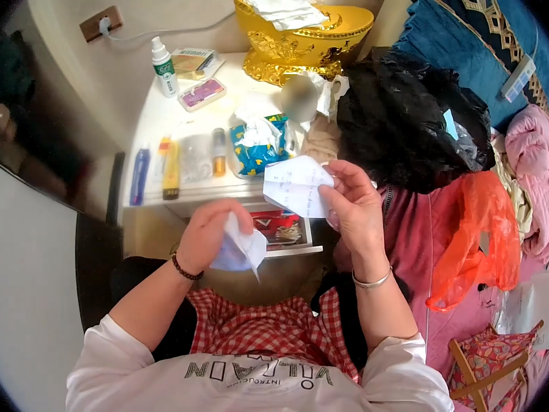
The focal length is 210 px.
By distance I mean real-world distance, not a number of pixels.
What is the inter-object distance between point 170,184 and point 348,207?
26.9cm

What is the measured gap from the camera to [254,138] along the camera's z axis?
0.313 m

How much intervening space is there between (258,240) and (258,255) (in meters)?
0.020

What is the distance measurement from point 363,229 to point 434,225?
0.247 m

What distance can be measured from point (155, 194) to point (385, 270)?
379 mm

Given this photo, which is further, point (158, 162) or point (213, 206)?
point (158, 162)

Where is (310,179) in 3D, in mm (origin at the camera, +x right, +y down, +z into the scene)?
(47, -34, 275)

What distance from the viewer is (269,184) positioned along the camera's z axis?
27.1 centimetres

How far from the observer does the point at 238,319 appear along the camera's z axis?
42.0 centimetres

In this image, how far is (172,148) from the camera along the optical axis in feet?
1.098

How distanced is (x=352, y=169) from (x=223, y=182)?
0.640ft

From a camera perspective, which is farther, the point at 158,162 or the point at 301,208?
the point at 158,162

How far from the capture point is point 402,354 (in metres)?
0.200

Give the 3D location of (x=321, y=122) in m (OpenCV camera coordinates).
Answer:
(0.086, -0.152, 0.361)

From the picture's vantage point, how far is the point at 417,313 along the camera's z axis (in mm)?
333

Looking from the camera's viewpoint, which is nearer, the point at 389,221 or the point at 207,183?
the point at 207,183

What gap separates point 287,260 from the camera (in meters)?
1.018

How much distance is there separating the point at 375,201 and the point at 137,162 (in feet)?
1.257

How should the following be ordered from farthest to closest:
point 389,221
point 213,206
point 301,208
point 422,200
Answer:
1. point 389,221
2. point 422,200
3. point 301,208
4. point 213,206

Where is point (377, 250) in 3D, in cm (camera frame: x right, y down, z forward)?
(13.2, 5.6, 24.4)

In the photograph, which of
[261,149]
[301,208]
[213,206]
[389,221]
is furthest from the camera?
[389,221]

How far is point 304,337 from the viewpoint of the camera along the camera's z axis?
0.388m

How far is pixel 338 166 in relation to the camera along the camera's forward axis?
27.1cm
